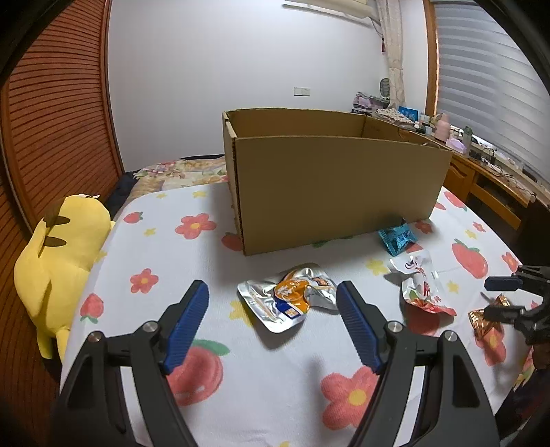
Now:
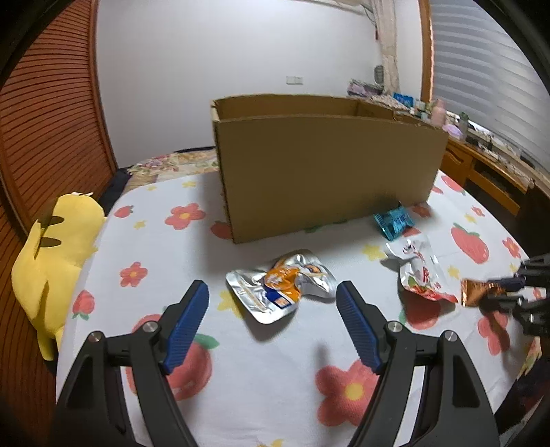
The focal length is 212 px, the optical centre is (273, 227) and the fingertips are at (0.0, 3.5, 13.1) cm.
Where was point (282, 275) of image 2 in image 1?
[292, 287]
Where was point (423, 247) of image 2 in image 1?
[424, 263]
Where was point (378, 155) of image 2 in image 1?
[385, 174]
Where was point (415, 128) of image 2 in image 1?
[420, 148]
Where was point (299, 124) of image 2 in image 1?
[313, 145]
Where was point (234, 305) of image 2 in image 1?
[245, 314]
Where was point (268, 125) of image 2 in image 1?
[285, 145]
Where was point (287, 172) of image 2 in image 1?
[299, 189]
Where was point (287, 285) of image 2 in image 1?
[296, 296]
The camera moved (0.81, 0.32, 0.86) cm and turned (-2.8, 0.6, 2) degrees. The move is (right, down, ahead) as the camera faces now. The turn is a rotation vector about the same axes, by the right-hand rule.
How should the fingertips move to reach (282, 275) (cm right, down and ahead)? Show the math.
In image 1: (292, 287)
Lens distortion: small
Without the rotation = (292, 287) rotated by (2.8, -0.6, -2) degrees = (291, 275)
Parallax in x = 291 - 282 = 9 px, too small to triangulate
Depth by eye ≈ 16.2 cm
Right of the camera = (x - centre x) * depth / focal length = (282 - 273) * 16.2 / 212 = 0.7 cm
Down from the camera = (y - centre y) * depth / focal length = (275 - 227) * 16.2 / 212 = 3.7 cm
From the fingertips = (right, down, depth) - fingertips = (0.7, 3.7, 16.2) - (0.0, 3.5, 13.1) = (0.7, 0.2, 3.1) cm
Between the fingers? no
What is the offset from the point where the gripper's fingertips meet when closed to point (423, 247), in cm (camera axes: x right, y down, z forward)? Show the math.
In image 1: (424, 263)
Lens distortion: too large to triangulate
Depth by eye ≈ 18.3 cm
Right of the camera ≈ 16.0 cm
Down from the camera ≈ 2.1 cm
From the fingertips = (right, down, depth) - fingertips = (16.0, 2.1, 18.3) - (0.0, 3.5, 13.1) = (16.0, -1.4, 5.2) cm
Between the fingers? no
